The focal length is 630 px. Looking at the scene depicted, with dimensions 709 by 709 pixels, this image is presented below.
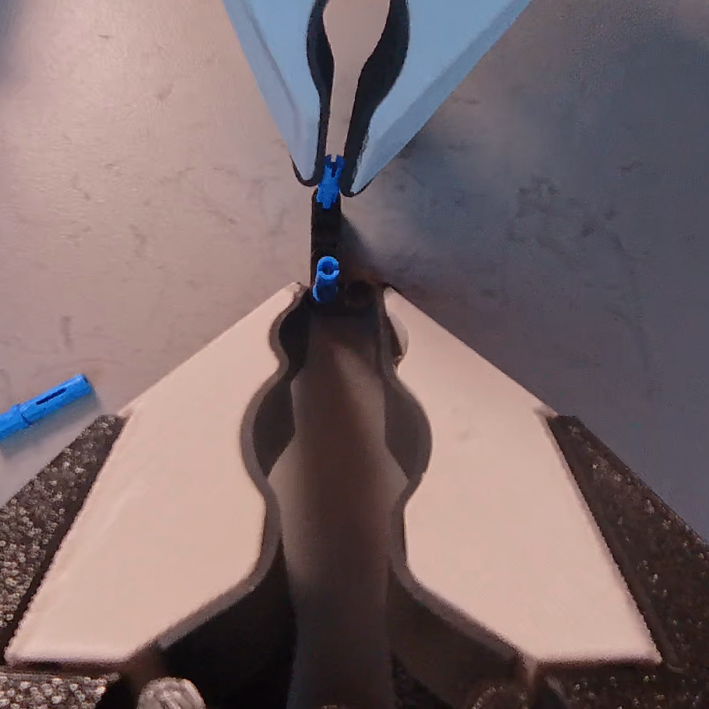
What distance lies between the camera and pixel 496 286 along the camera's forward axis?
0.525 ft

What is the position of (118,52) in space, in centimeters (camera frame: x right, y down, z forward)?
(-6.2, -7.9, 16.6)

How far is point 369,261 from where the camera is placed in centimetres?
15.9

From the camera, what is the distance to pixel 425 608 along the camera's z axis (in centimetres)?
7.0

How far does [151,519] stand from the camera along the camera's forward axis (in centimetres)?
7.8

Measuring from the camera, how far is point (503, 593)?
2.76 inches

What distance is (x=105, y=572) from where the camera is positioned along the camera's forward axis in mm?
71

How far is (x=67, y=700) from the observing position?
59 millimetres

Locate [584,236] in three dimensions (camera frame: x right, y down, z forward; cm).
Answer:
(6.0, -3.0, 16.5)

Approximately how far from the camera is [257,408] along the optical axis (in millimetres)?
98

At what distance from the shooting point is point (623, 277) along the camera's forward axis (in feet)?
0.536

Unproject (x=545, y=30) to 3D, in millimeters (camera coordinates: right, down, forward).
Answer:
(54, -91, 179)
